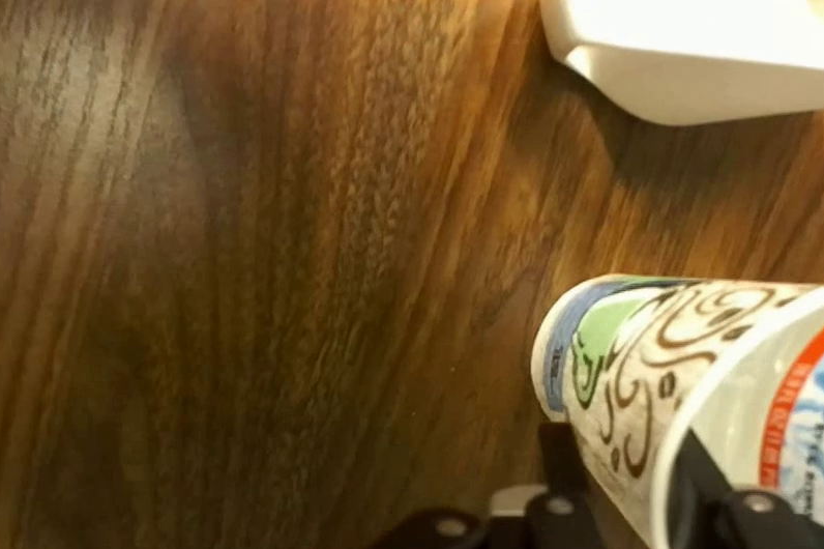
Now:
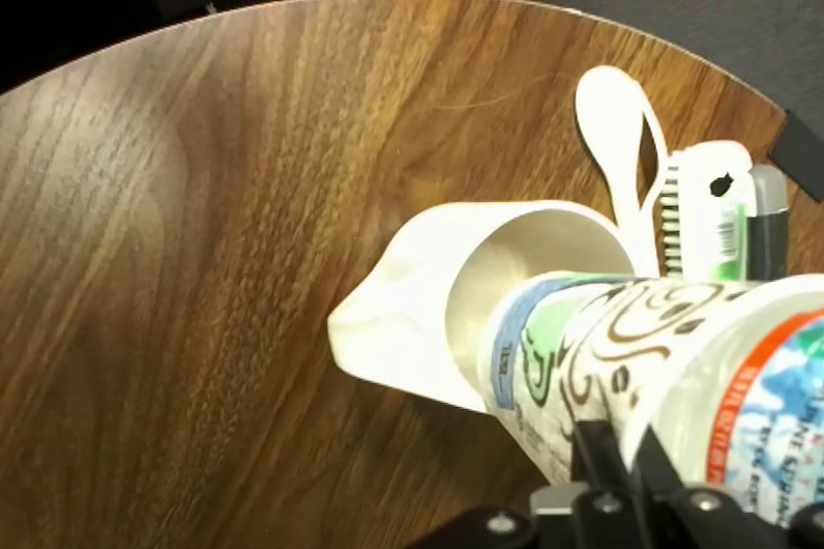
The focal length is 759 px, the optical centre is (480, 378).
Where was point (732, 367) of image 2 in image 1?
moved
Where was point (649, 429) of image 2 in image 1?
moved
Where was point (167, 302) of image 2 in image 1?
[282, 26]
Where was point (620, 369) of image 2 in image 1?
moved
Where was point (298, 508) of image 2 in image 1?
[490, 334]
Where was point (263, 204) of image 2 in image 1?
out of view
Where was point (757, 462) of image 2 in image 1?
moved
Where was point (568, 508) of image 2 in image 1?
on the gripper
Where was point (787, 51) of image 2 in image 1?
out of view
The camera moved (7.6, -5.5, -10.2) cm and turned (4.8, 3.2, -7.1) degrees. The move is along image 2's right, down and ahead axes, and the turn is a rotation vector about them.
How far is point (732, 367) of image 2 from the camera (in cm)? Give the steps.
Match in image 1: it moved, so can't triangulate
Depth: about 15.6 cm
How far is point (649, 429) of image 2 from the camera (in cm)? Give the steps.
Match in image 1: it moved, so can't triangulate
Depth: about 15.9 cm
